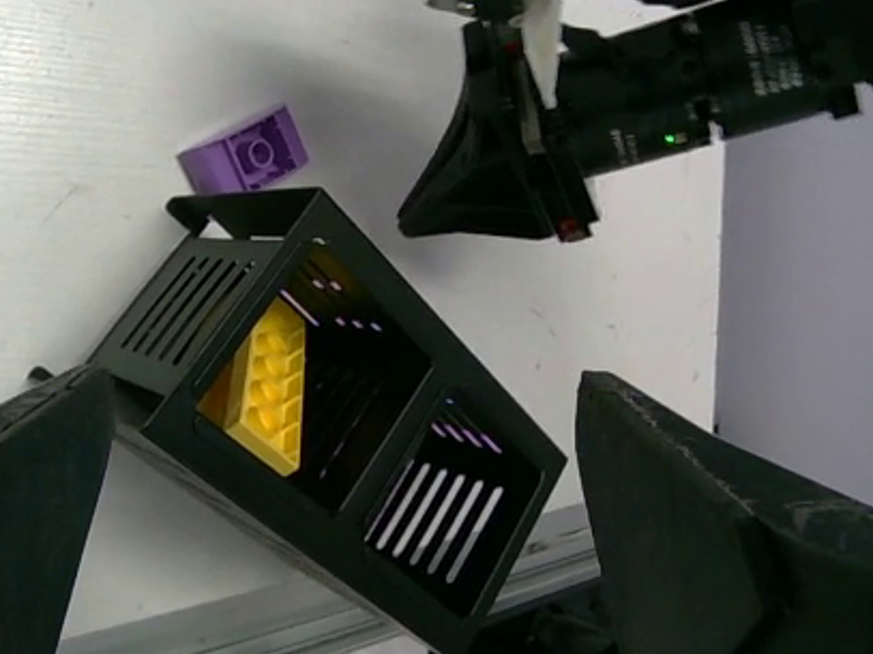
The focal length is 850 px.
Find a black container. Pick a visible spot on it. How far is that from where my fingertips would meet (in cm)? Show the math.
Where the fingertips would meet: pixel (339, 388), depth ≈ 14.9 cm
Black container: pixel (412, 500), depth ≈ 42.9 cm
Forward = object depth - fingertip depth = 42.9 - 14.9 = 28.0 cm
Right of the fingertips ≈ 2.7 cm
Down from the fingertips ≈ 8.9 cm
Distance = √(forward² + right² + down²) = √(28.0² + 2.7² + 8.9²) = 29.5 cm
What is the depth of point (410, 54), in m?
0.495
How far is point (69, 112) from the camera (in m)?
0.377
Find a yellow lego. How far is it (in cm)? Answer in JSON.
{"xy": [264, 380], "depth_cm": 34.1}
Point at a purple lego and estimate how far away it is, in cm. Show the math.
Location: (249, 157)
Opposite edges: (191, 185), (297, 134)
Apparent size = √((297 - 191)² + (185 - 134)²) = 118 px
Real size ≈ 5.9 cm
Distance = focal length × real size / apparent size = 850 × 5.9 / 118 = 42.5 cm
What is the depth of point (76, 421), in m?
0.132
